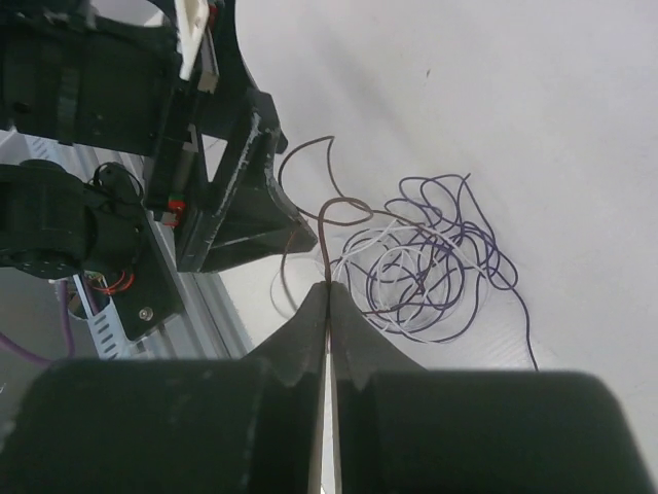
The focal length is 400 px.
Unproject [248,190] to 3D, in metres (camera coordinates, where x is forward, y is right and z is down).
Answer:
(0.192, -0.039, -0.029)

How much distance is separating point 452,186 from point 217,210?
0.745 feet

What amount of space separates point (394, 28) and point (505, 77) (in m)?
0.119

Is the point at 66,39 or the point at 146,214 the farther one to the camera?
the point at 146,214

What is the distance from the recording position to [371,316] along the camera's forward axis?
1.130 ft

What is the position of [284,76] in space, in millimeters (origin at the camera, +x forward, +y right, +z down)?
(416, -48, -183)

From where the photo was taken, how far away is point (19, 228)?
29.7cm

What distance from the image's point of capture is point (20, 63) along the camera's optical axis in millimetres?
151

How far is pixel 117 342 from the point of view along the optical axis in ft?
1.379

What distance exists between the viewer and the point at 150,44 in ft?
0.580

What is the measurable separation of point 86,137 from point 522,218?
0.300 metres

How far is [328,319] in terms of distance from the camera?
0.107 meters

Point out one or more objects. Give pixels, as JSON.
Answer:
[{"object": "brown wire", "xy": [323, 235]}]

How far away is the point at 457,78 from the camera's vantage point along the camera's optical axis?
1.169ft

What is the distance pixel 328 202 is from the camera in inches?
14.75

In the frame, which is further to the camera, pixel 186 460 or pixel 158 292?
pixel 158 292

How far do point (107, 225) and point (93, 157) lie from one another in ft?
0.537

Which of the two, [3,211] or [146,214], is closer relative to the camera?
[3,211]
